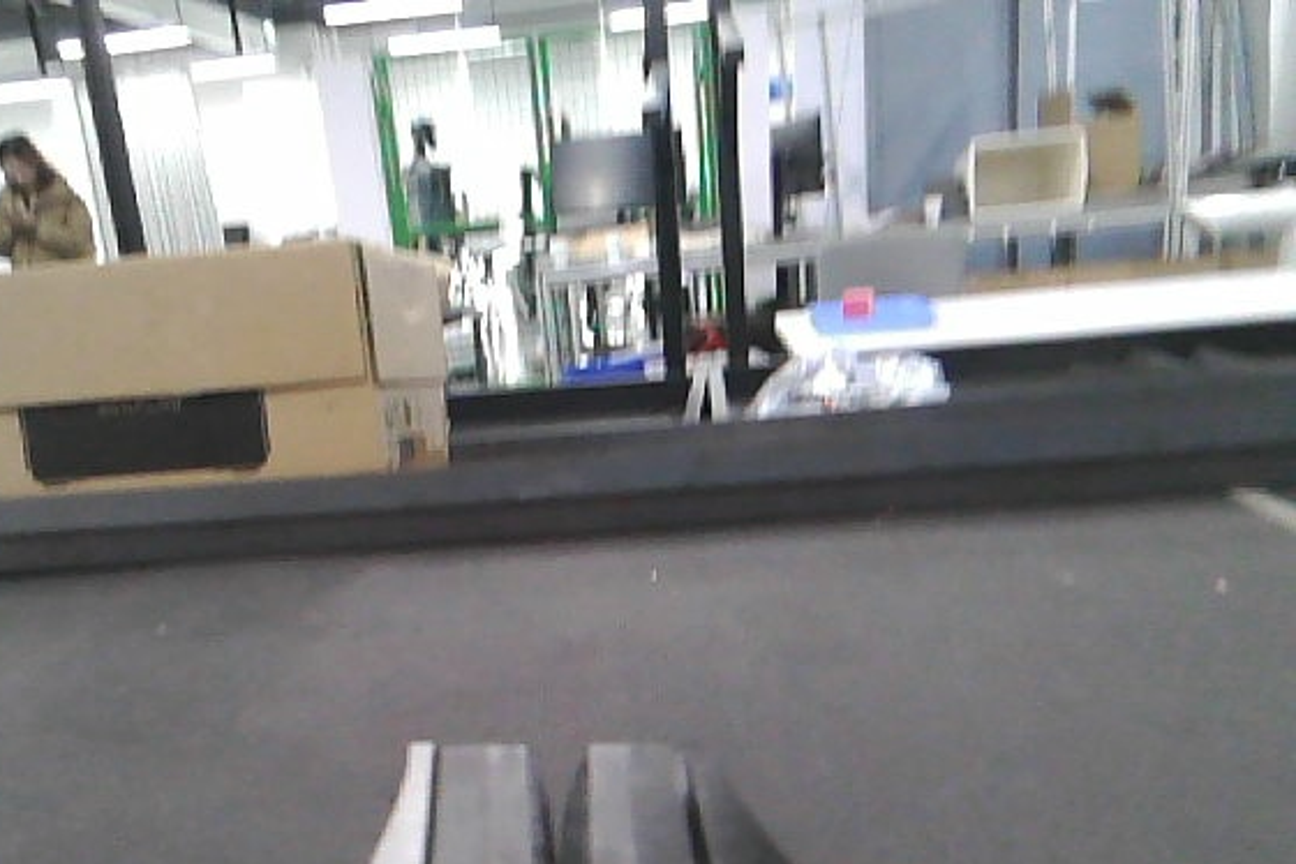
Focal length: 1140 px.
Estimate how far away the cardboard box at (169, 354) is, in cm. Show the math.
Actual span ~ 20.8 cm
Edges: (162, 260), (180, 483)
Apparent span = sqrt((180 - 162)**2 + (483 - 260)**2) = 224 px
Depth = focal length * actual span / apparent span = 1140 * 20.8 / 224 = 105.9 cm
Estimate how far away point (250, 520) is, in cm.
107.7
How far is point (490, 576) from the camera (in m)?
0.97
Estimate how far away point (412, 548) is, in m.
1.06
